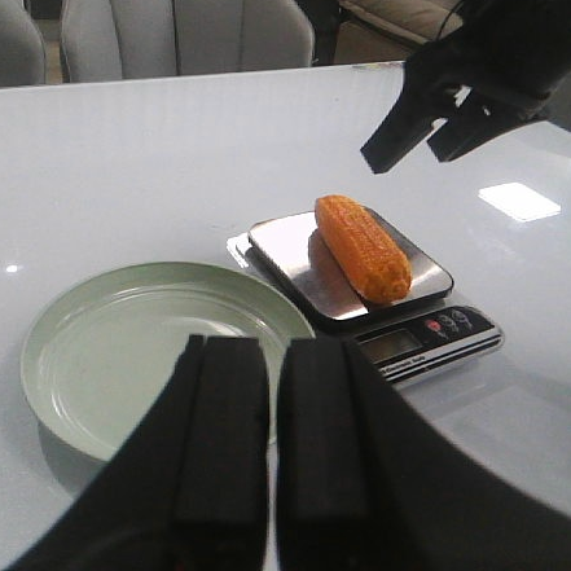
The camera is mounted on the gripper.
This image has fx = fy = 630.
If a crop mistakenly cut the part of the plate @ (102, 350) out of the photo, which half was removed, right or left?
left
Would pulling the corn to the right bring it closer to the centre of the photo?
no
